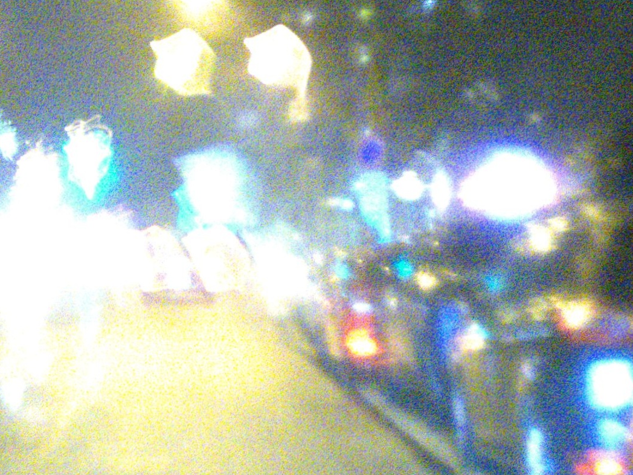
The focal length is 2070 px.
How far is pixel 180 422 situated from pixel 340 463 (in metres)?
2.90

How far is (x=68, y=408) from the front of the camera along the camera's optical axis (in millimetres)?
17685

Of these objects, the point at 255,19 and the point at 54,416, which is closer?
the point at 54,416

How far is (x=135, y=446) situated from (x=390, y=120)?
18.3m

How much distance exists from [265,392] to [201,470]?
7.78 metres

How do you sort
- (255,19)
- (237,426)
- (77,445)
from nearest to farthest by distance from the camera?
(77,445) → (237,426) → (255,19)

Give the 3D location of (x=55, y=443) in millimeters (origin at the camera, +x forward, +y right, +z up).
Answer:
(15281, -1933, -1523)

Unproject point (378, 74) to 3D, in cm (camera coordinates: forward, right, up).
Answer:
(3331, 99, 260)

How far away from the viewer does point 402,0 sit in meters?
33.1

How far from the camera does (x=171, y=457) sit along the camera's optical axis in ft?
47.4

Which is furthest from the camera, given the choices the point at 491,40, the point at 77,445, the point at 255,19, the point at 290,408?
the point at 255,19

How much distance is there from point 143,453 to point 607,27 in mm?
22472

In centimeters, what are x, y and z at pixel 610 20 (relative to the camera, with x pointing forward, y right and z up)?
(3590, 505, 370)

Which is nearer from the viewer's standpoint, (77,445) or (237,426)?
(77,445)

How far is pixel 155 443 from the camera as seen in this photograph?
15315mm

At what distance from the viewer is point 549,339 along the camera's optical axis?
1074 cm

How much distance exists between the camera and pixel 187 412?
1853cm

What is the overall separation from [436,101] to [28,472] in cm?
2046

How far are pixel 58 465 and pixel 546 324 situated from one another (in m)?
4.57

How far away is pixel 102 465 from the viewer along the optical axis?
1366 centimetres

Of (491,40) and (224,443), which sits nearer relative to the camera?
(224,443)

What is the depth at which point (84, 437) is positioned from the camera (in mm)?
15592

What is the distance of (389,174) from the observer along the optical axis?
33.4m
